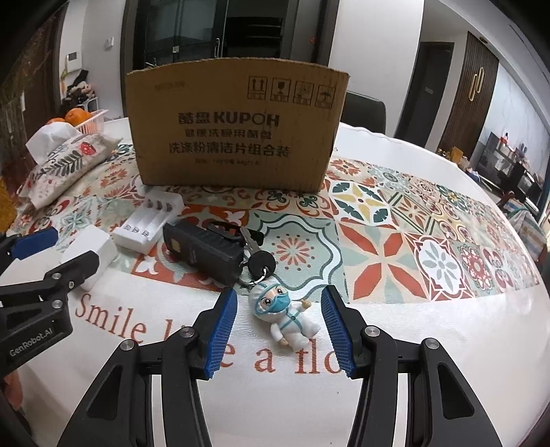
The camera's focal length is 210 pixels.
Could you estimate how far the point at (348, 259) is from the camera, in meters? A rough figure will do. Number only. 0.19
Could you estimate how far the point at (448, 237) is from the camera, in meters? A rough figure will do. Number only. 0.23
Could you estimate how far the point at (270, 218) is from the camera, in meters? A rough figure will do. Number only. 0.21
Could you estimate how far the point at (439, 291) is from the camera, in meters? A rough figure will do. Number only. 0.17
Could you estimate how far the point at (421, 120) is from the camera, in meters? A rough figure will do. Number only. 2.25
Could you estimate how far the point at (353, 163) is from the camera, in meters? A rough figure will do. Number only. 0.34
